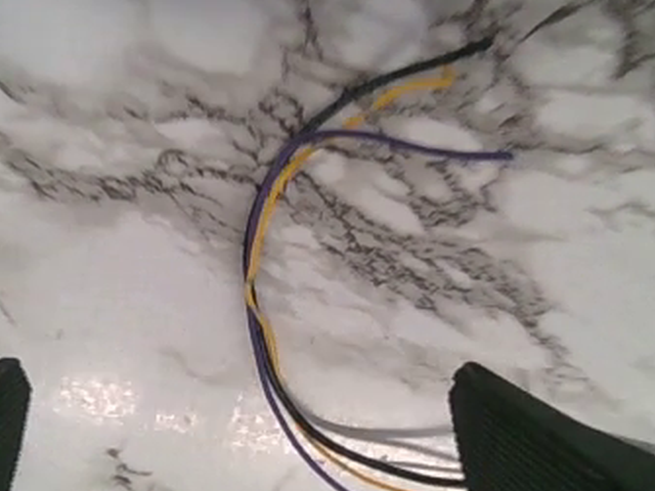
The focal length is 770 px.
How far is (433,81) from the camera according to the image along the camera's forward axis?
20.1 centimetres

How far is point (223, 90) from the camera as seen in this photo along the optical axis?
19.7 centimetres

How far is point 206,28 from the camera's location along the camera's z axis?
0.630ft

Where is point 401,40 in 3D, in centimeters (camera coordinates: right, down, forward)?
(1.8, -5.1, 19.7)

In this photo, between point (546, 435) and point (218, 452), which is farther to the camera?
point (218, 452)

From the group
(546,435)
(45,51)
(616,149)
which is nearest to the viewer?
(546,435)

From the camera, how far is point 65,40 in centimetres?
19.0

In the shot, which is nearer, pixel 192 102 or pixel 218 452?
pixel 192 102

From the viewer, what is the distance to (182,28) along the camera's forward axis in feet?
0.629

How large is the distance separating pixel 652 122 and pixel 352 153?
78 mm

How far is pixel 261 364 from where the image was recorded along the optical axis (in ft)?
0.728

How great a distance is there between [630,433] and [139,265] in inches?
6.09

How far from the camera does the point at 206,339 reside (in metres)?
0.218

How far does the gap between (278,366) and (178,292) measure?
0.037 meters

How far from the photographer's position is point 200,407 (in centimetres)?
22.5

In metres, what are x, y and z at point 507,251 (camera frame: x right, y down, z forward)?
(0.049, 0.002, 0.217)

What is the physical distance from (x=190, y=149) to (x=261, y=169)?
0.063ft

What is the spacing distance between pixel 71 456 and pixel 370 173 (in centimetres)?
12.5

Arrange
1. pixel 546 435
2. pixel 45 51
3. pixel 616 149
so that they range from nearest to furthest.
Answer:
pixel 546 435, pixel 45 51, pixel 616 149

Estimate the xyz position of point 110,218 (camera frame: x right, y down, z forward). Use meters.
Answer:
(-0.059, -0.007, 0.205)

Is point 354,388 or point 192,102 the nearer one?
point 192,102

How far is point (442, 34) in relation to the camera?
197 mm

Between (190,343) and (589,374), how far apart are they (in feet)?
0.383
